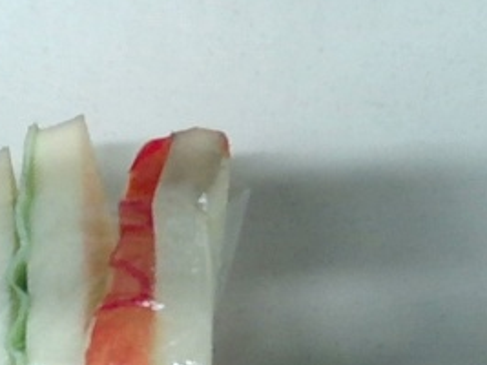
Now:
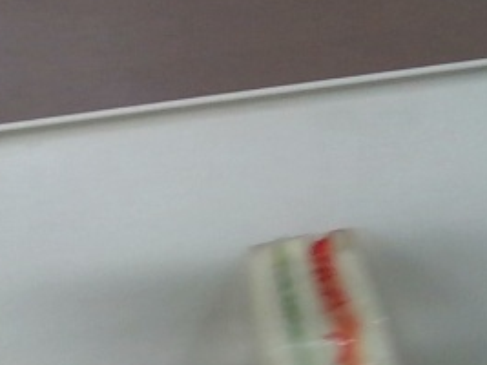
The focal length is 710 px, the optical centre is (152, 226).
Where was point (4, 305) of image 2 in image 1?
out of view
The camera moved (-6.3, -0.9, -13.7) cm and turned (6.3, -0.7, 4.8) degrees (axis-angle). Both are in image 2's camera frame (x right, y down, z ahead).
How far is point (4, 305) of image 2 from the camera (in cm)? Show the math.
In image 1: out of view, so can't triangulate
Depth ≈ 33.5 cm
